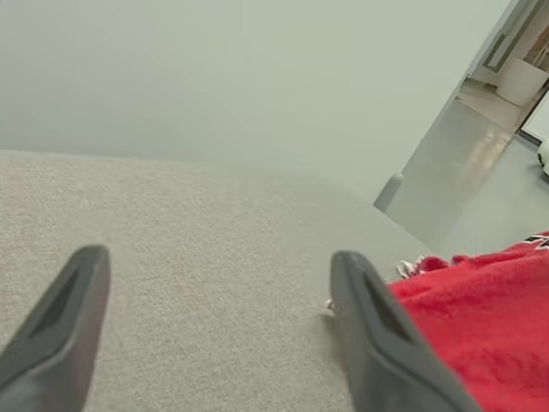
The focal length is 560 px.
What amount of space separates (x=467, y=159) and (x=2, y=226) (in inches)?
121.64

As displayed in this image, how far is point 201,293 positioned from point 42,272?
0.358ft

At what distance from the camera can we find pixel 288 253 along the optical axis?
492 millimetres

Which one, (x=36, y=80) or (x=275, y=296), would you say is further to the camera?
(x=36, y=80)

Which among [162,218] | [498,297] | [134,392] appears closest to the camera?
[134,392]

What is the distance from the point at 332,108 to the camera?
1134 mm

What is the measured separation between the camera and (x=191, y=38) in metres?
0.871

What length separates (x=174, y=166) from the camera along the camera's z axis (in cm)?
58.0

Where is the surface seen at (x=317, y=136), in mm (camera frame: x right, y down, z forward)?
(85, -140, 1156)

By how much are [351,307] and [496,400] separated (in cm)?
30.6

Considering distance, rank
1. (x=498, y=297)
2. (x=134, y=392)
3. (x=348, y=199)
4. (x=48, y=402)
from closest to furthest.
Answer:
1. (x=48, y=402)
2. (x=134, y=392)
3. (x=498, y=297)
4. (x=348, y=199)

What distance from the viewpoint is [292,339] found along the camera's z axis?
0.385 m

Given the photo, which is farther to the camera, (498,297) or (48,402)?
(498,297)

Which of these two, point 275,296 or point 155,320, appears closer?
point 155,320

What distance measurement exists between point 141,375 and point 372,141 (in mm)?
1036

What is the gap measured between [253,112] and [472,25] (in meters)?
0.515

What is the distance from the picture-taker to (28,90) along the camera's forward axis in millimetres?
767

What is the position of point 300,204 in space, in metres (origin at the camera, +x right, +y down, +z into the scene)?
(0.027, -0.001, 0.607)

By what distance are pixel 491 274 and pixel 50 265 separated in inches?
11.57

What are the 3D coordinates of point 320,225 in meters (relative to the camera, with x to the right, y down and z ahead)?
(0.047, 0.021, 0.586)

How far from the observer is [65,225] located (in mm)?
375

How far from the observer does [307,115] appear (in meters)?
1.106

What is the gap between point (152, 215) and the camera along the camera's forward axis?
442mm
